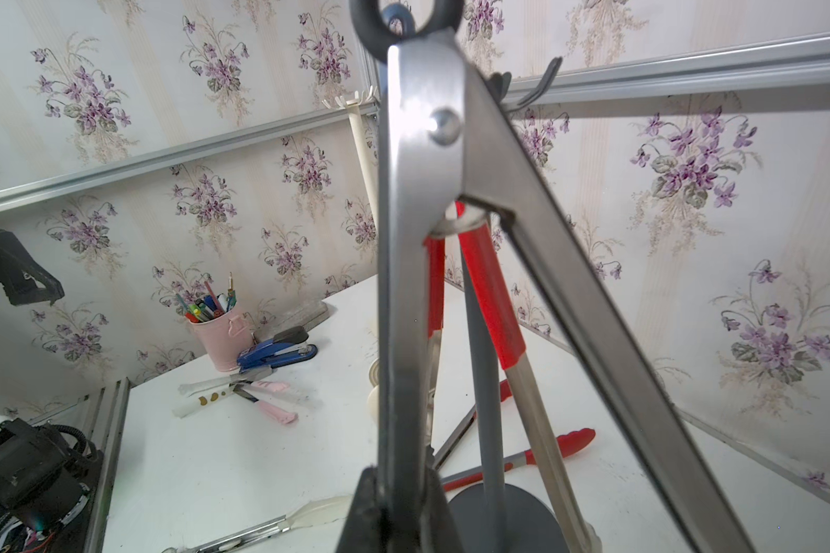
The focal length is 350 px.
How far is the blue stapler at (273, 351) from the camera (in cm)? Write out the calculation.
True span ≈ 13.2 cm
Endpoints: (237, 362), (303, 342)
Span in the image = √((303 - 237)² + (362 - 342)²) = 69 px
Distance from the camera = focal length × true span / span in the image = 350 × 13.2 / 69 = 67.0 cm
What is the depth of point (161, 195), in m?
0.715
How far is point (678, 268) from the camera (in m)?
0.460
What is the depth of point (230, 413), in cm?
62.6
